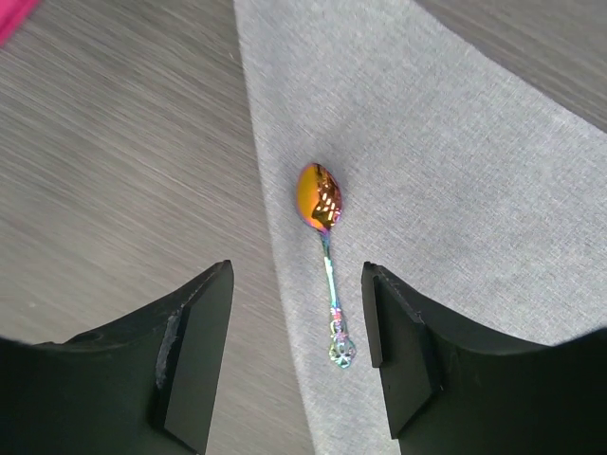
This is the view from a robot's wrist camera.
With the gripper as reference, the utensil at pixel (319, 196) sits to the right.
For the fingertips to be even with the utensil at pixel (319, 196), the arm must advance 4.1 inches.
